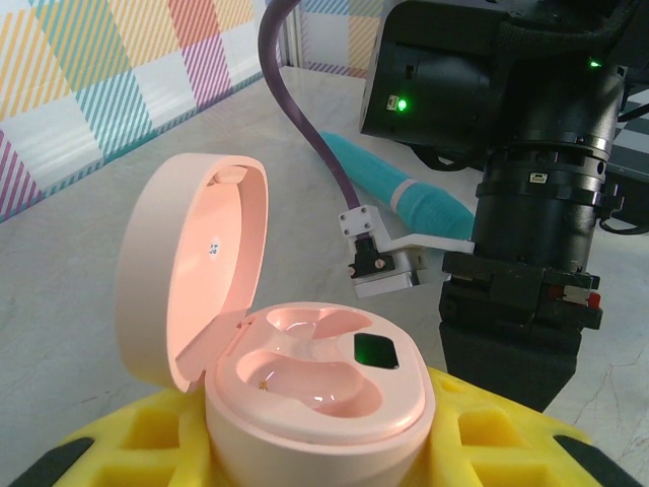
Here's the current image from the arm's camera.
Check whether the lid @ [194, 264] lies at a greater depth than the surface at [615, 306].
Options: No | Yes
No
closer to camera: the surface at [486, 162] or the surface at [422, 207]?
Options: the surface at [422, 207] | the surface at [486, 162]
the surface at [486, 162]
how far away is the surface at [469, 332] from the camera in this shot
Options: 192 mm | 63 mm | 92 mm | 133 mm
192 mm
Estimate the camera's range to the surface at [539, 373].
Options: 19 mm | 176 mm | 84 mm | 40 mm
176 mm
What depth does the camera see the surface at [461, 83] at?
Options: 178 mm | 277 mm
178 mm
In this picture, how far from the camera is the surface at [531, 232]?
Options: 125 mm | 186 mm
186 mm
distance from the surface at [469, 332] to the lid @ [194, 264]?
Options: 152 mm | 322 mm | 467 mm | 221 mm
152 mm
